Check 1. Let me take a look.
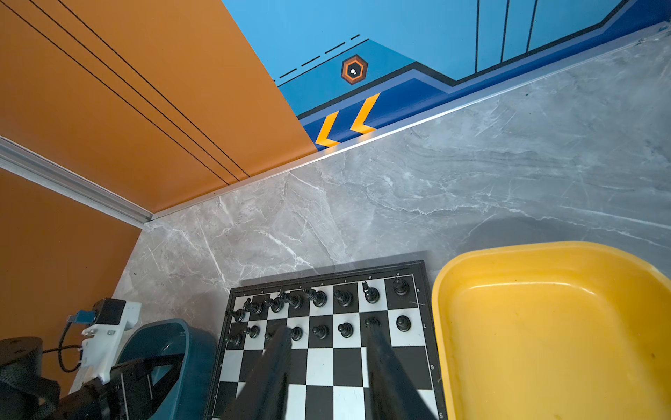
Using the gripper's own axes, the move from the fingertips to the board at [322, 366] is 0.4 cm left, 20.4 cm down and 10.8 cm forward.
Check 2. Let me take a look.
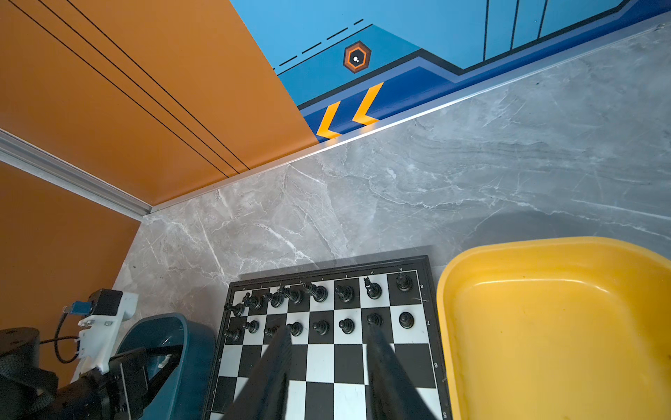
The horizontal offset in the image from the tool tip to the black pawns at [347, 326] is 2.5 cm right.
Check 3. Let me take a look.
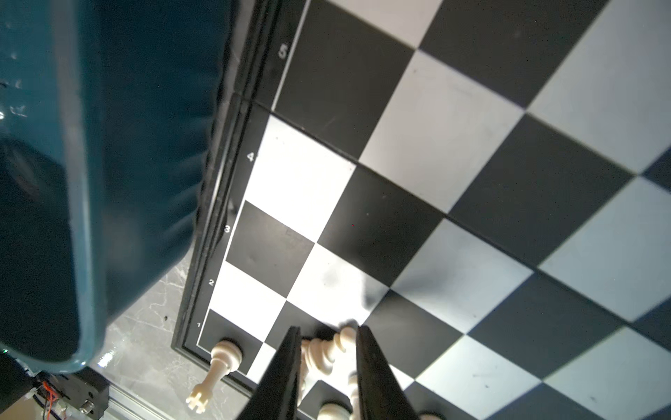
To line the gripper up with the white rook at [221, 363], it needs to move 5.8 cm left.
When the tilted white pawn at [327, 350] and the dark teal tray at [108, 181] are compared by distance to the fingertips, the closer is the tilted white pawn.
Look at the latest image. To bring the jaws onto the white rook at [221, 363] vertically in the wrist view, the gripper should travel 4.5 cm down.
